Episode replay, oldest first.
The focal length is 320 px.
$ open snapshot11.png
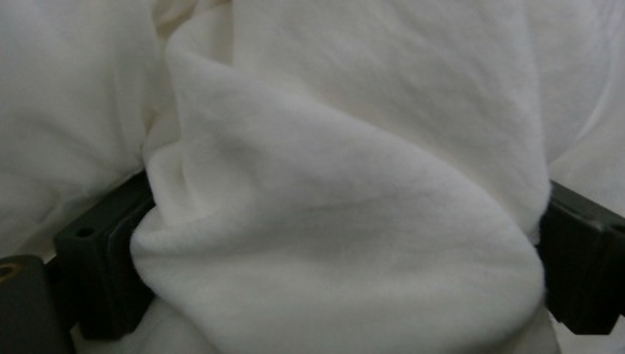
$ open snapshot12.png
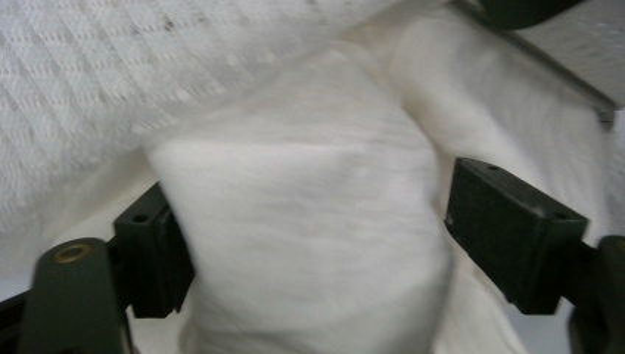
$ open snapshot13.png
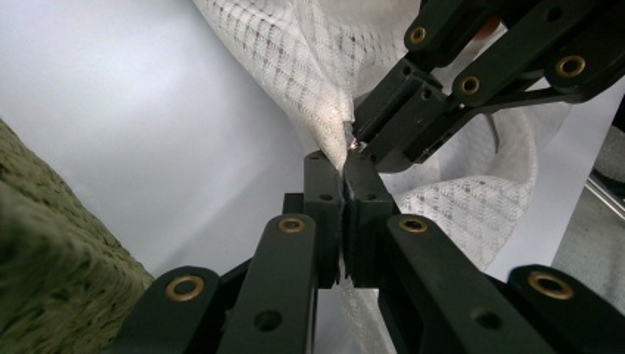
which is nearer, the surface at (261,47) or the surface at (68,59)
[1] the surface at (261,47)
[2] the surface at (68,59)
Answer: 1
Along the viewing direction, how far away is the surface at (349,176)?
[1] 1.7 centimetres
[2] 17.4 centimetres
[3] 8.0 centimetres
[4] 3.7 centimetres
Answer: 3
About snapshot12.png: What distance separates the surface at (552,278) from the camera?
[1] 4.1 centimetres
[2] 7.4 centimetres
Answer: 2
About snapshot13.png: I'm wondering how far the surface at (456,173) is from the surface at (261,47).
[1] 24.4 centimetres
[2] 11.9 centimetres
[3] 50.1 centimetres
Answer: 2
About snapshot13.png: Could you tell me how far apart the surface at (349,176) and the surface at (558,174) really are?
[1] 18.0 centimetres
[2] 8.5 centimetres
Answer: 1
